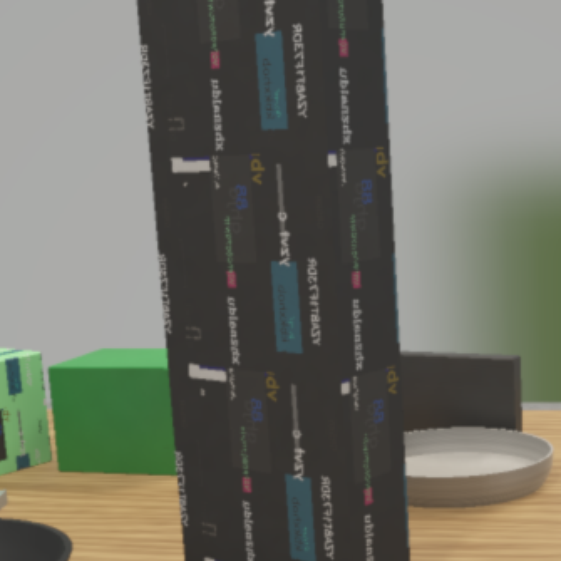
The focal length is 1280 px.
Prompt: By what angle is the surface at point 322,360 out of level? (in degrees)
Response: 90

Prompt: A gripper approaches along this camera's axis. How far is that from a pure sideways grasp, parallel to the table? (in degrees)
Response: 6

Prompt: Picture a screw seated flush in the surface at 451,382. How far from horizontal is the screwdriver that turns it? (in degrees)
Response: 0

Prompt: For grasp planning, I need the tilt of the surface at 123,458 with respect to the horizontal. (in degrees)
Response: 90

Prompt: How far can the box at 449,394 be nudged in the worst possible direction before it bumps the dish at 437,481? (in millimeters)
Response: 8

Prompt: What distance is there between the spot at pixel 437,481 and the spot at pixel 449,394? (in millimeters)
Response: 120

